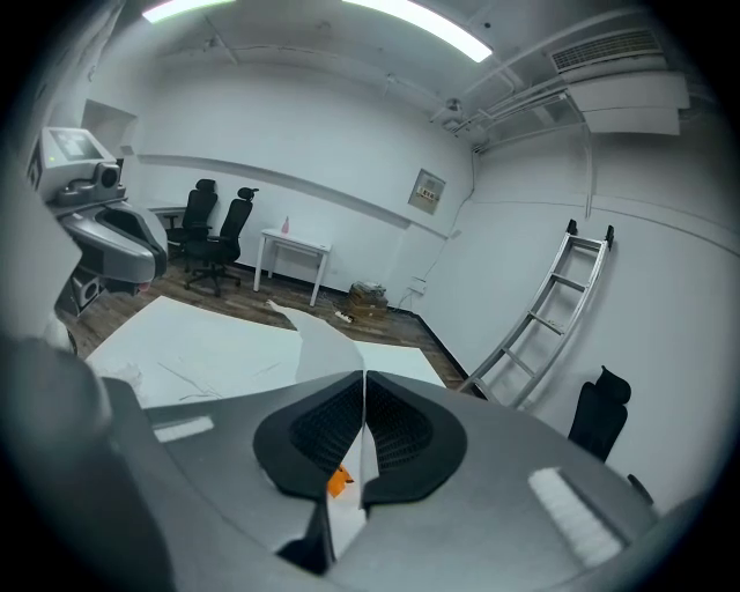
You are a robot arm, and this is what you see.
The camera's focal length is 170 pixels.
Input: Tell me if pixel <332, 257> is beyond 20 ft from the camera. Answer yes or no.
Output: no
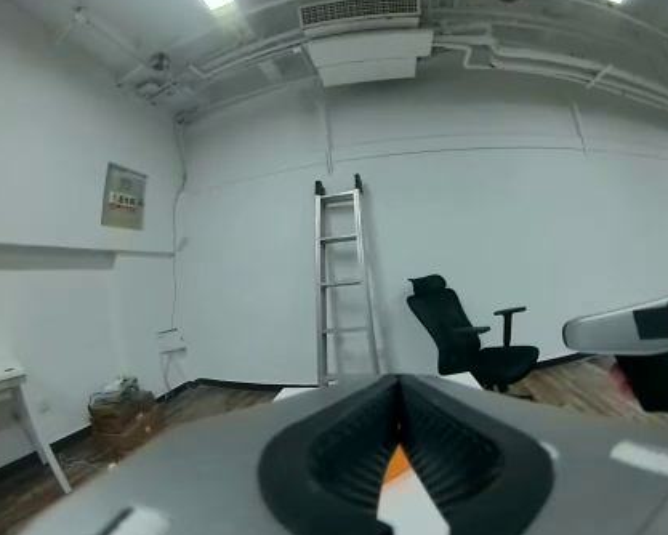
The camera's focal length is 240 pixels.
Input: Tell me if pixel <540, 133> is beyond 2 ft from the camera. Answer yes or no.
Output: yes
